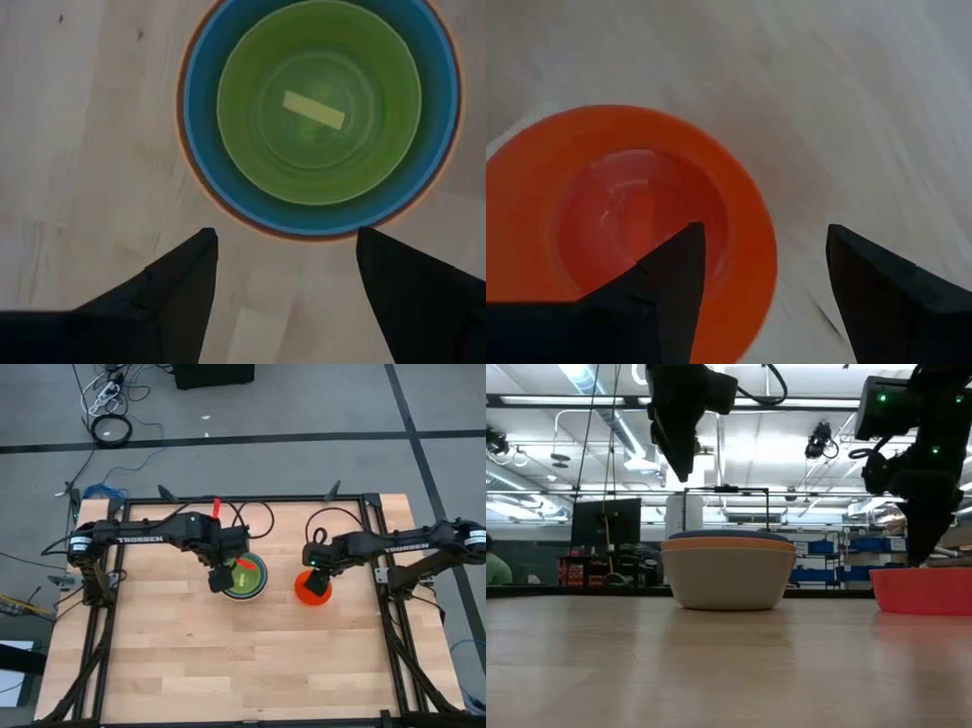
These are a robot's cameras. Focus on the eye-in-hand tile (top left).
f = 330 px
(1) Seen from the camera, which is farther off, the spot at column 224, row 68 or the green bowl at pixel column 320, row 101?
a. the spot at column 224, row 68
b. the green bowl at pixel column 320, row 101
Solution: b
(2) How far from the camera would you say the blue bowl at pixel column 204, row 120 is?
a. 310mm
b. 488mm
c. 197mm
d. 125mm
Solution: c
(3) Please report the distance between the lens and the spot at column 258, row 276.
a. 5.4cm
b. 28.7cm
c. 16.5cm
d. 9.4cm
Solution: b
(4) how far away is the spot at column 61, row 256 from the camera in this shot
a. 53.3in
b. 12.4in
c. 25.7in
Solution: b
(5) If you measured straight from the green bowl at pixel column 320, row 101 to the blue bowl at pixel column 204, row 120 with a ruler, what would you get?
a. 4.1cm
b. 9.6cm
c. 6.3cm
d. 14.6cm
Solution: b
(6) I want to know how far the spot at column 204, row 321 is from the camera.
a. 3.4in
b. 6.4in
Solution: a
